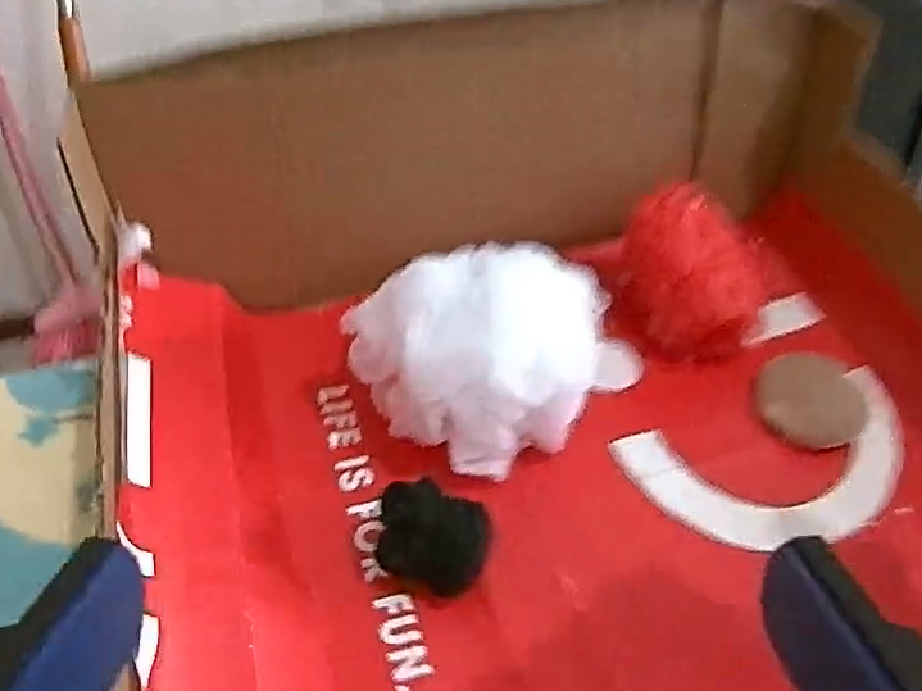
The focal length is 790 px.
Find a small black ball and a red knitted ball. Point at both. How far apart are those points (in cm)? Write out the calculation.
Small black ball: at (437, 542), depth ~ 25.7 cm
Red knitted ball: at (687, 259), depth ~ 33.2 cm
Offset across the image ~ 14.8 cm
Depth offset = 33.2 - 25.7 = 7.5 cm
Total distance = sqrt(offset across the image**2 + depth offset**2) = sqrt(14.8**2 + 7.5**2) = 16.6 cm
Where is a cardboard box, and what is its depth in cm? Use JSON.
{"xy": [289, 172], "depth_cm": 32.7}
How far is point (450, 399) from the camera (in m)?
0.279
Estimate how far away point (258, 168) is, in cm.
32.1
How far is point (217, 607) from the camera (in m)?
0.243
